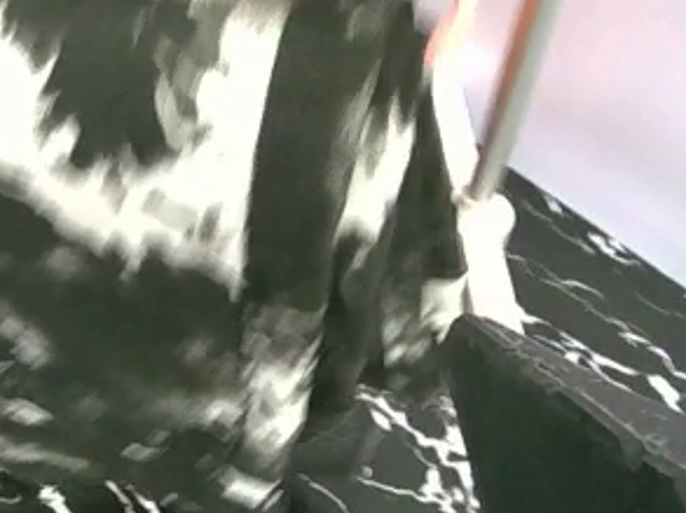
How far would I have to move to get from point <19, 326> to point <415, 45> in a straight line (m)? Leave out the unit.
0.119

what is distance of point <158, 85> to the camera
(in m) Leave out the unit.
0.187

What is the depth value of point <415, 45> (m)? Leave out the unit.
0.194

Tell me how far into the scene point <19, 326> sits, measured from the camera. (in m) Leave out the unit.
0.224

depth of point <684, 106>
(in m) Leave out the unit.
0.708

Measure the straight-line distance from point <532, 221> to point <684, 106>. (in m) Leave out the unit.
0.141

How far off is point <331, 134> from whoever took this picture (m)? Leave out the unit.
0.185

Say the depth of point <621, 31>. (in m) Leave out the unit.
0.708

